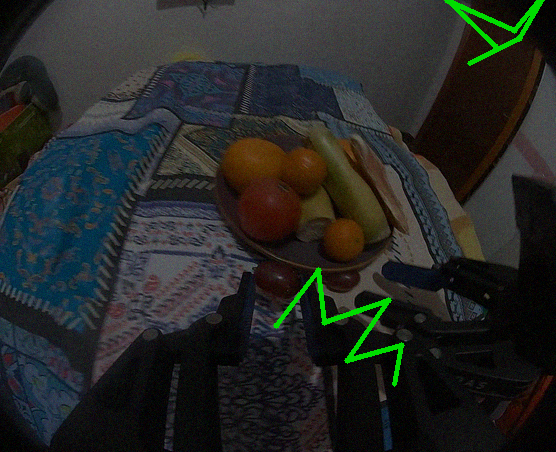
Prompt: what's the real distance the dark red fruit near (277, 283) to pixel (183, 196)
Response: 13.1 centimetres

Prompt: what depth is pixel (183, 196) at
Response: 19.0 centimetres

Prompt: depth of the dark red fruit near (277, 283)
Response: 11.8 centimetres

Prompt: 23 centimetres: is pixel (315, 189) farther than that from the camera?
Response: nope

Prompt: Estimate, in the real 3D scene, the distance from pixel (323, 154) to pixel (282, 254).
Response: 9.0 centimetres

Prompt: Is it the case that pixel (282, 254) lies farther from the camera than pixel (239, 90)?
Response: nope

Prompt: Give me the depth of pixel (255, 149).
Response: 17.8 centimetres

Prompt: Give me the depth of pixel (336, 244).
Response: 15.5 centimetres

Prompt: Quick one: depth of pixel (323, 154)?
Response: 17.3 centimetres

